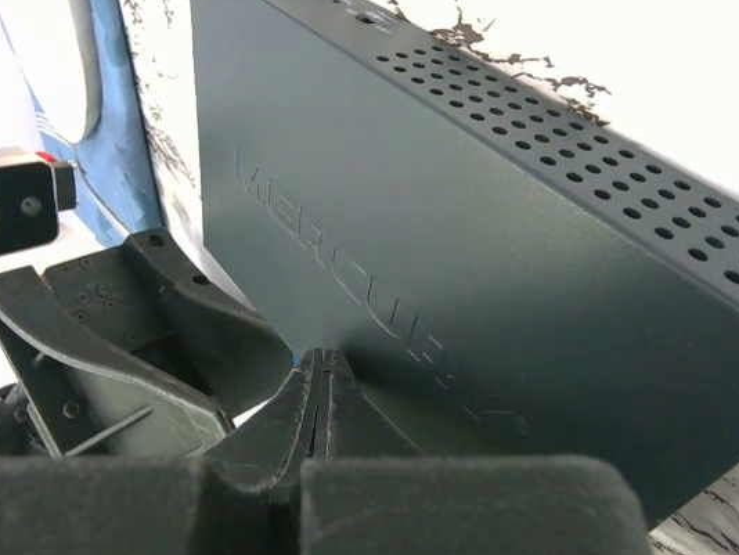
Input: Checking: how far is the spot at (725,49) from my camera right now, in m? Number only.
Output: 0.080
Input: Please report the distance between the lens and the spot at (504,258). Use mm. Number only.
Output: 91
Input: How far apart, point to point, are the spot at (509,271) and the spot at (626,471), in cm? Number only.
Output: 3.7
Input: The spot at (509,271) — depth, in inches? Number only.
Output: 3.6
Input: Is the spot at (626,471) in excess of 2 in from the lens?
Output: yes
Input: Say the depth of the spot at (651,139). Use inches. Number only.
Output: 3.6
